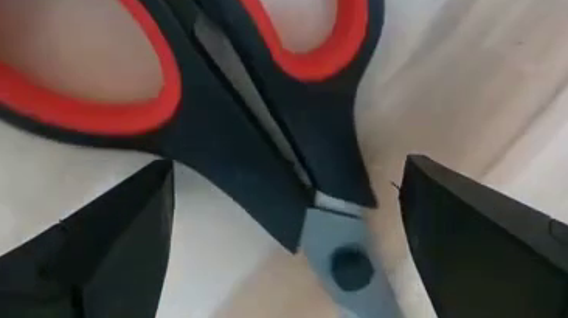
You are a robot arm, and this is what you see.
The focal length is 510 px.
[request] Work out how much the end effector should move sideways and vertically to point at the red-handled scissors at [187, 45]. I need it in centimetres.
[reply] Left: 2.0cm / up: 3.1cm
